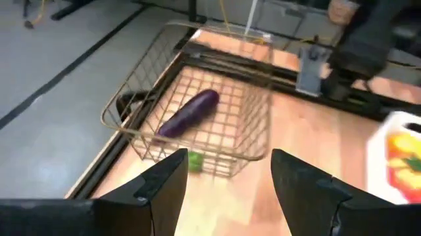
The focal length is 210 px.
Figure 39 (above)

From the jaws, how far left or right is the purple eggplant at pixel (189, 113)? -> Left by 55 millimeters
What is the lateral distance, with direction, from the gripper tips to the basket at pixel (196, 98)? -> Left by 41 millimeters
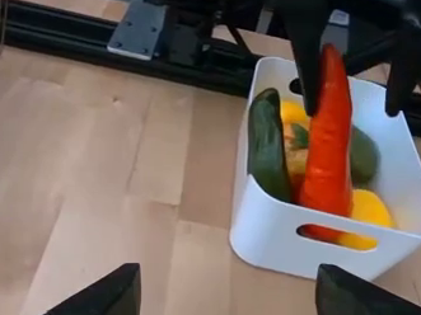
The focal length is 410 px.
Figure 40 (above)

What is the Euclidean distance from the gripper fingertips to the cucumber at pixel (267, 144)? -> Approx. 212 millimeters
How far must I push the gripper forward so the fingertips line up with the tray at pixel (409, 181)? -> Approx. 222 millimeters
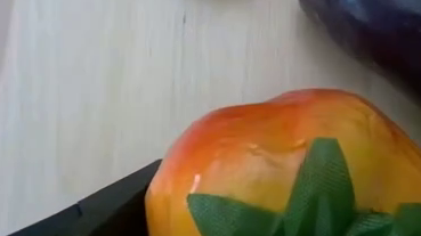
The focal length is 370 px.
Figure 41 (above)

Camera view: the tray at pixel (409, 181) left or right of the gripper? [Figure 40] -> Right
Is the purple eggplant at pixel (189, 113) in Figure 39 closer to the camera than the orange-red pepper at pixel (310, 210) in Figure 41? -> No
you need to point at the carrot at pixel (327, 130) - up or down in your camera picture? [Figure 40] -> Up
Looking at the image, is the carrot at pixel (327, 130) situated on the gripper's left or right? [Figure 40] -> Right
